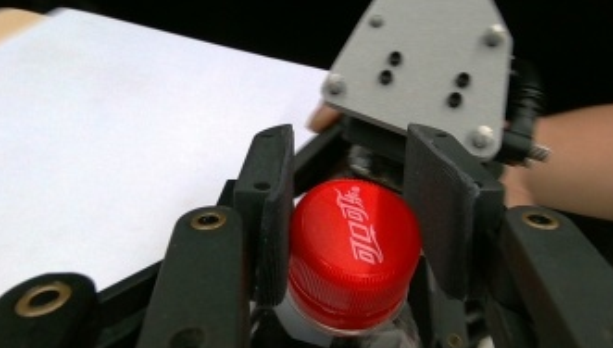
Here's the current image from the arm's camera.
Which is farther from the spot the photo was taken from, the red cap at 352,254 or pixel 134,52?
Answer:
pixel 134,52
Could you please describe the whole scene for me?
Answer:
Two dark gripper jaws sit on either side of a clear bottle with a red top that has white lettering on it. Behind them are a grey metal plate with screws and part of a person's arm, while a white sheet lies to the left against a dark background.
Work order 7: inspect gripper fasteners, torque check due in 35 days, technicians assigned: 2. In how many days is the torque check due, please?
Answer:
The torque check is due in 35 days.
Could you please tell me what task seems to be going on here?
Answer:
The gripper seems to be grasping or about to grasp the top of a bottle.
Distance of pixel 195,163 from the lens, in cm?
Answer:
38.8
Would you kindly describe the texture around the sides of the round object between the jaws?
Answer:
Fine vertical ridges
